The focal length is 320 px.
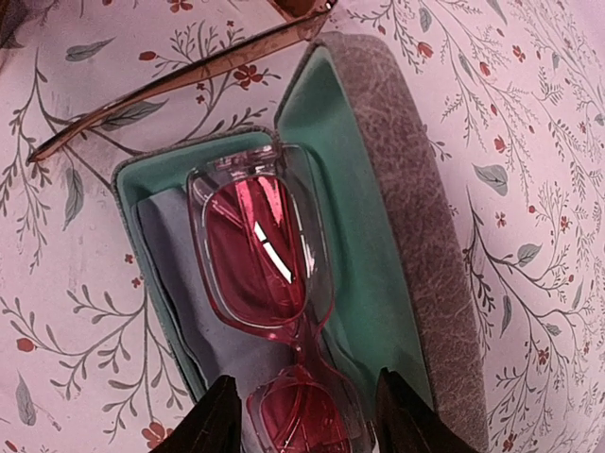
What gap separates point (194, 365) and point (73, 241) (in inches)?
2.92

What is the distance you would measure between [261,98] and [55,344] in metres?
0.149

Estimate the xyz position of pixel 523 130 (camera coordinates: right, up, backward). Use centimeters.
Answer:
(15.8, 6.7, -18.8)

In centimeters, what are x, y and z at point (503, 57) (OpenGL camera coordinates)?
(15.1, 12.7, -18.8)

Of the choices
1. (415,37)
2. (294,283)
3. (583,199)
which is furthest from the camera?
(583,199)

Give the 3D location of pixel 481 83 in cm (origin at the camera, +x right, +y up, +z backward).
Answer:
(11.9, 9.4, -17.8)

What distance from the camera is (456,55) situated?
174 millimetres

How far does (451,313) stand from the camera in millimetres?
62

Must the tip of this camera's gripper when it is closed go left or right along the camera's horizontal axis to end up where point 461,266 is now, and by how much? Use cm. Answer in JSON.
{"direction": "right", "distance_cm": 3.2}

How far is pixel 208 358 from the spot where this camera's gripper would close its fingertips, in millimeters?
49

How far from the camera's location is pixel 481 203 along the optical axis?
171 mm

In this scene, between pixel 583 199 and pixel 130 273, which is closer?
pixel 130 273

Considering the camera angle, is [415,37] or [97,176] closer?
[97,176]

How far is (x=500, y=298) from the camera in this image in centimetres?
17.3

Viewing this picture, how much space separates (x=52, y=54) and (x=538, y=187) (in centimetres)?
31.0

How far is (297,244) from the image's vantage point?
10.8 centimetres

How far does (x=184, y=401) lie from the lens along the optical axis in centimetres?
12.4

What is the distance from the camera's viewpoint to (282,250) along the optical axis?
0.107 metres

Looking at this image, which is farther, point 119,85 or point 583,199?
point 583,199

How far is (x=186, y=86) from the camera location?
130mm

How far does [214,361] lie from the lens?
12.1 cm

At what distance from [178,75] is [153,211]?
63mm

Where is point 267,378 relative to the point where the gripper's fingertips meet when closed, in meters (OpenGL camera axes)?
(-0.017, -0.014, -0.033)

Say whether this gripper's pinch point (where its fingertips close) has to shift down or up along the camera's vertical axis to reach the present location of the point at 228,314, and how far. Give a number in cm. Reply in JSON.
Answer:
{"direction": "up", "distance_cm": 2.1}

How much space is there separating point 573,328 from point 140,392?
0.319 metres

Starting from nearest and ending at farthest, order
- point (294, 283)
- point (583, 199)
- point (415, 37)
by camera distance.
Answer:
point (294, 283), point (415, 37), point (583, 199)

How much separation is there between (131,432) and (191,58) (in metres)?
0.179
